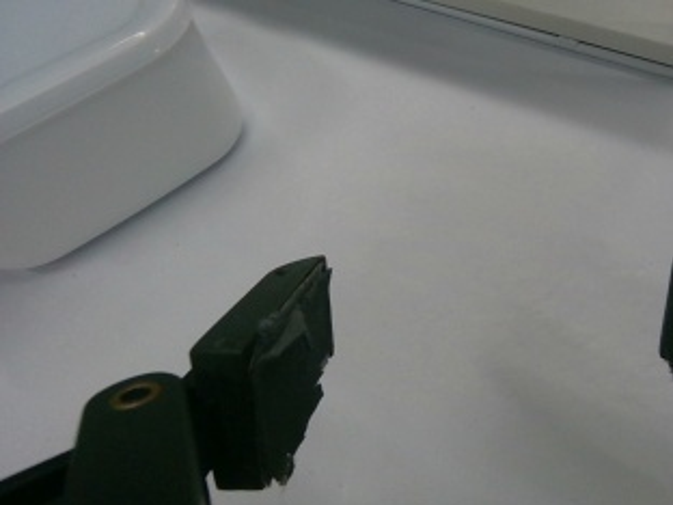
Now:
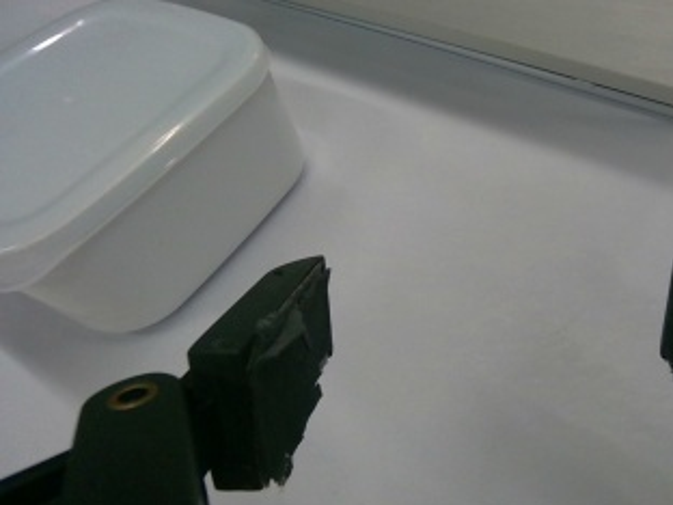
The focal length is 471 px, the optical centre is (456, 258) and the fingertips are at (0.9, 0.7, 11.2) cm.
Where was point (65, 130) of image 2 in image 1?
out of view
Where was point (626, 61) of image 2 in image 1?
[610, 15]
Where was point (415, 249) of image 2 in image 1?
[376, 217]
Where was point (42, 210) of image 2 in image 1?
out of view
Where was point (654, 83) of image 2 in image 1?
[640, 38]
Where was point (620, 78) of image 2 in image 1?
[604, 34]
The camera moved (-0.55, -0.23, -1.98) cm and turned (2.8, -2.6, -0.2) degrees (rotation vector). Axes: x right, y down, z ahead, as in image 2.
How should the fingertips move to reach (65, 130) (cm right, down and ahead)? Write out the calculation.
In image 1: out of view, so can't triangulate
Depth ≈ 15.9 cm
Right of the camera ≈ -13.4 cm
Down from the camera ≈ -4.4 cm
Offset = (right, down, depth) - fingertips = (-13.4, -4.4, 15.9) - (0.9, 0.7, 11.2) = (-14.3, -5.1, 4.7) cm
Between the fingers? no
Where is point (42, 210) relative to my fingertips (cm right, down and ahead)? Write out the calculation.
In image 1: out of view, so can't triangulate
Depth ≈ 13.8 cm
Right of the camera ≈ -12.3 cm
Down from the camera ≈ -1.4 cm
Offset = (right, down, depth) - fingertips = (-12.3, -1.4, 13.8) - (0.9, 0.7, 11.2) = (-13.2, -2.1, 2.6) cm
Between the fingers? no
